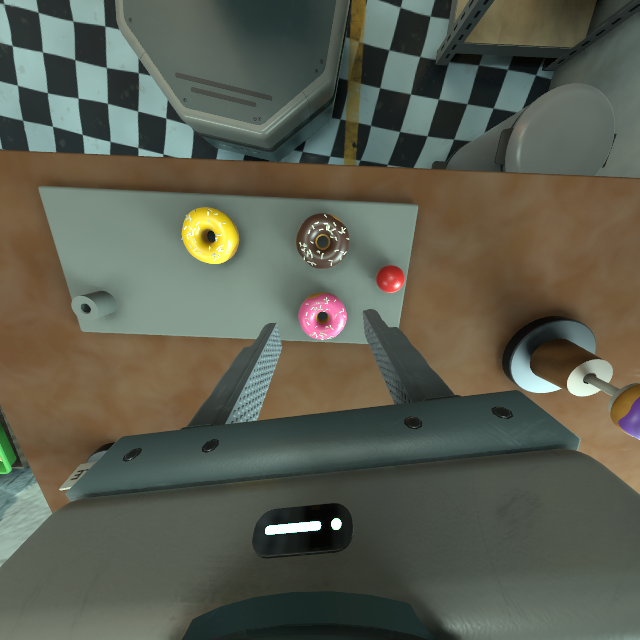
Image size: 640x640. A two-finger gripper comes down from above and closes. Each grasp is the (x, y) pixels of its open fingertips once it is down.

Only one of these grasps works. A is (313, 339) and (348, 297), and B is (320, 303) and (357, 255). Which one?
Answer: A

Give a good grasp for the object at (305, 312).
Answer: [[289, 314], [355, 313]]

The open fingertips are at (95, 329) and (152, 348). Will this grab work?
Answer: No

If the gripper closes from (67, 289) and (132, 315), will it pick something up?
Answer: Yes

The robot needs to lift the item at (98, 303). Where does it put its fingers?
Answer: [[87, 281], [113, 324]]

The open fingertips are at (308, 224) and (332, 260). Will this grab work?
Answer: No

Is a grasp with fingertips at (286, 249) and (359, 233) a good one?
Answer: Yes

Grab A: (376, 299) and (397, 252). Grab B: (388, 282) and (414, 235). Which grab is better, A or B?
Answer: A

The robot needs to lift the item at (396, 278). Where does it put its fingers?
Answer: [[373, 297], [401, 255]]

